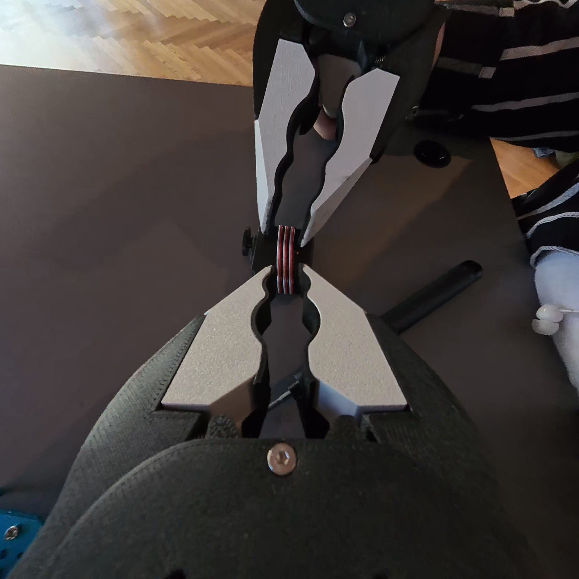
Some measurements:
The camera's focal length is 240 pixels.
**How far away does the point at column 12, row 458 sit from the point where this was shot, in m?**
around 0.133 m

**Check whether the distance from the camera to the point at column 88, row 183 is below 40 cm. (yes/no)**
yes

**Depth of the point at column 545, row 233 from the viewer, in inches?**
around 7.3 in

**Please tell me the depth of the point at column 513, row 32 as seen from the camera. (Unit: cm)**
around 18.2 cm

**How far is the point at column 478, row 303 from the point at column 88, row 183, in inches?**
around 12.7 in

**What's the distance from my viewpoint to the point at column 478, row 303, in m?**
around 0.182 m

